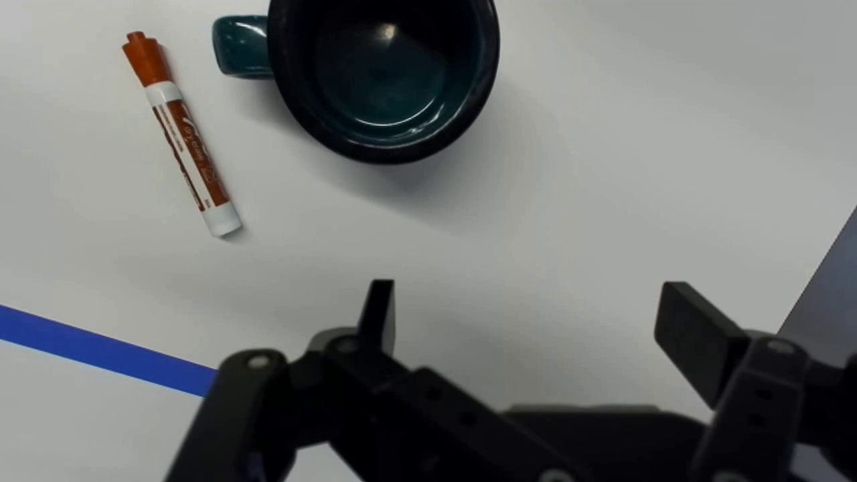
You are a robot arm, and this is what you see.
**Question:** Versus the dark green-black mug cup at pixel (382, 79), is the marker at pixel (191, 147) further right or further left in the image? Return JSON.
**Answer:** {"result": "left"}

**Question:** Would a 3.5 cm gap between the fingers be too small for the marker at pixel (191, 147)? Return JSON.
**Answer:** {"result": false}

